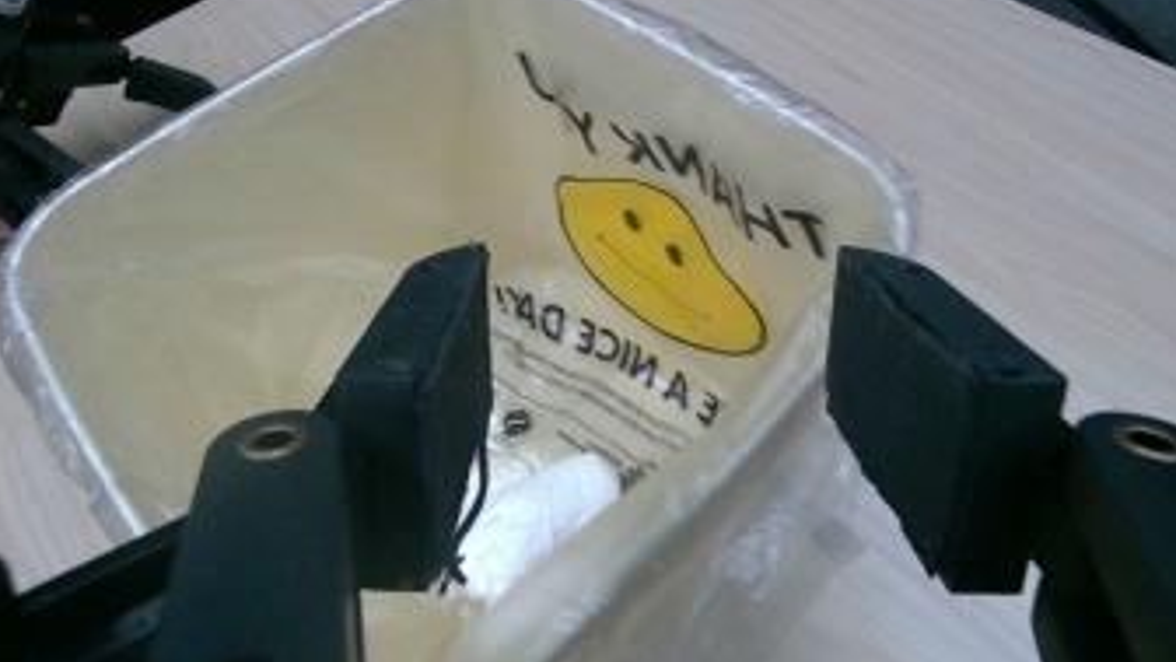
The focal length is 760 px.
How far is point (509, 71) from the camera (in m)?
0.245
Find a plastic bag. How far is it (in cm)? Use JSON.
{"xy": [288, 215], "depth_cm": 22.6}
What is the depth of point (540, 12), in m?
0.223
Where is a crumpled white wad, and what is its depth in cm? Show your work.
Position in the image: (551, 506)
Edges: (467, 567), (600, 459)
Size in pixels = sqrt((600 - 467)^2 + (567 - 459)^2) = 171 px
Actual size ≈ 5.6 cm
Distance from the camera = focal length * actual size / size in pixels = 760 * 5.6 / 171 = 24.9 cm
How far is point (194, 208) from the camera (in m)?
0.203
